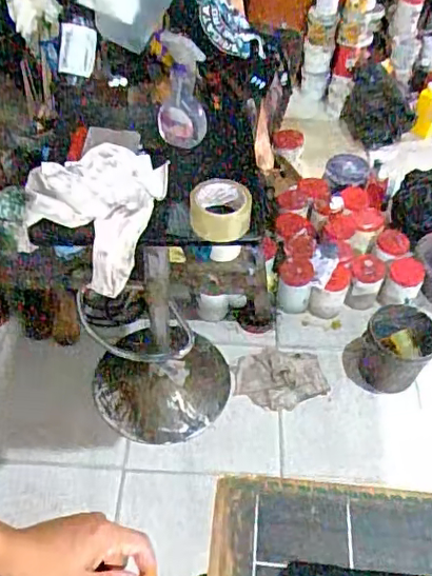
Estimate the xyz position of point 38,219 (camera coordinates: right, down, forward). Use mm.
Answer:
(-278, -108, 926)

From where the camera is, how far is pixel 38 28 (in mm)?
1113

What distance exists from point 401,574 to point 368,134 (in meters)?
2.16

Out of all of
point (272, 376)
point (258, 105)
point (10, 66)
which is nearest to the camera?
point (10, 66)

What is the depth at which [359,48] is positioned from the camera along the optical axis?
2.62 metres

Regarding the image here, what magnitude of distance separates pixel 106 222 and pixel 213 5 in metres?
0.56

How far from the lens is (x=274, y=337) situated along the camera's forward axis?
1737 millimetres

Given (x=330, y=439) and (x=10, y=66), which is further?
(x=330, y=439)

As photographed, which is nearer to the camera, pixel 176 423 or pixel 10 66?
pixel 10 66

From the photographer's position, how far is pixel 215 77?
135.4 centimetres

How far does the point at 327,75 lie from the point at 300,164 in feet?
2.34

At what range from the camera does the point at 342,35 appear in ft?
8.47

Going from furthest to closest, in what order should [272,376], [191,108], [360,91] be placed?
[360,91] > [272,376] > [191,108]

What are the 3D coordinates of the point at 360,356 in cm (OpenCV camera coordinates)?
(40.8, 19.2, 165.7)

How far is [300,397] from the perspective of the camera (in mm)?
1585

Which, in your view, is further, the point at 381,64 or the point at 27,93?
the point at 381,64

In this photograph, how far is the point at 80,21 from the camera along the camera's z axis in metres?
1.07

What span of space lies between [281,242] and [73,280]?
2.191 feet

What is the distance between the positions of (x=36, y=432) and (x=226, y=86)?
0.98 meters

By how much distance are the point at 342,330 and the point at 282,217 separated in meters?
0.40

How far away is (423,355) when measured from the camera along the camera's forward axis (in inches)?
63.40

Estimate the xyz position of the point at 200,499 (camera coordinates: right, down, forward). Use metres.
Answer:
(-0.038, 0.532, 1.488)

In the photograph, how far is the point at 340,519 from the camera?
0.63 metres
